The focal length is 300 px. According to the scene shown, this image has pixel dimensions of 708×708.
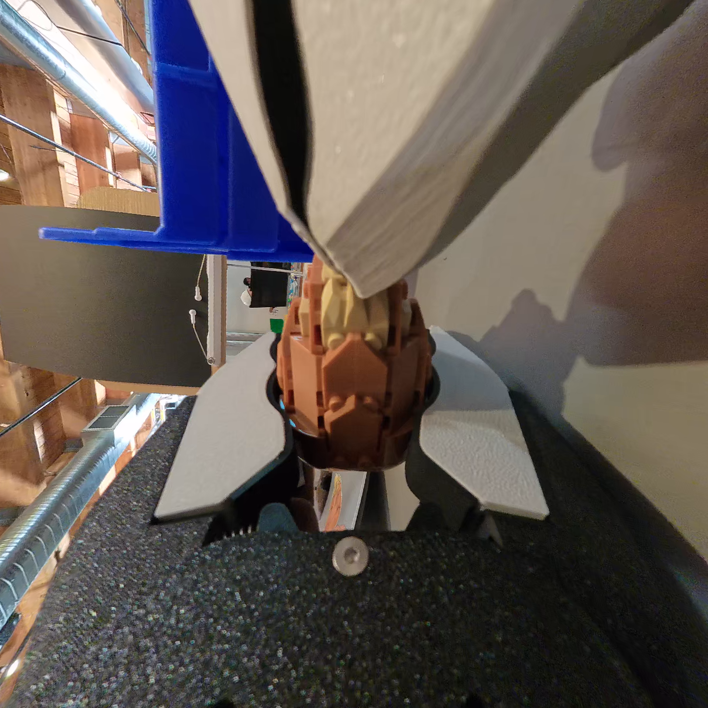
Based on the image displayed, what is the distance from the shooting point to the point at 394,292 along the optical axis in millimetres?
73

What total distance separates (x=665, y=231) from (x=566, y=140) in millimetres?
43

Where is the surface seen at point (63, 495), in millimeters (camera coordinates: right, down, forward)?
(-2798, 1363, 2862)

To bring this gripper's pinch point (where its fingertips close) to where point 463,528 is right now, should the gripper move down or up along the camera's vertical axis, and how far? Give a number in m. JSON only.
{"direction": "down", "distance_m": 0.049}

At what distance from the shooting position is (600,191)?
7.9 cm

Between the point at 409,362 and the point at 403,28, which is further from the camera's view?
the point at 409,362

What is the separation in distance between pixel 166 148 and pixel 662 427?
7.45 inches

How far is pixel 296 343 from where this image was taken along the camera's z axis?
8.1 cm

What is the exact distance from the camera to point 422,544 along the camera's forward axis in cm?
5.1

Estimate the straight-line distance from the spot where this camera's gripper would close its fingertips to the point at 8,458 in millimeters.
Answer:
4559

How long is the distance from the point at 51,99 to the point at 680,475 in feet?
17.123

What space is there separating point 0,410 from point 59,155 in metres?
2.840

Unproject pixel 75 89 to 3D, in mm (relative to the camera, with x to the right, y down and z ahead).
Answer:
(-2725, -2584, 2901)

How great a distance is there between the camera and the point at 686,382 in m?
0.062

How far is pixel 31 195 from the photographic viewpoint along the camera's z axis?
327.3 cm

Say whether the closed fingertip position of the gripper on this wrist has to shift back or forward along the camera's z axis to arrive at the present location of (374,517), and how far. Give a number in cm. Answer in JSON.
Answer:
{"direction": "forward", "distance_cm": 6.9}

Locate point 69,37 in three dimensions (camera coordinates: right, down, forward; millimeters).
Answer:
(-2926, -3264, 3059)

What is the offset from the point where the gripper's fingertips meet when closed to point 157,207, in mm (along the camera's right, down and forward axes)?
(-317, -227, 335)

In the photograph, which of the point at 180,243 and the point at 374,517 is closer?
the point at 180,243

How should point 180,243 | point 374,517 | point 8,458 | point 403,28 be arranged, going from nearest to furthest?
point 403,28
point 180,243
point 374,517
point 8,458

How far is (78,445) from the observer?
426.9 cm

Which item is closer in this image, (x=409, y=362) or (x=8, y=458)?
(x=409, y=362)

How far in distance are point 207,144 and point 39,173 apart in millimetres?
4973

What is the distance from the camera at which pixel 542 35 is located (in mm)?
20

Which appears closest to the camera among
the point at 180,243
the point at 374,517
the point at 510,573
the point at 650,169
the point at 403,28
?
the point at 403,28

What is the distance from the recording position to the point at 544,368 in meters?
0.092

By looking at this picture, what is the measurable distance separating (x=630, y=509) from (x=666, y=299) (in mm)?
49
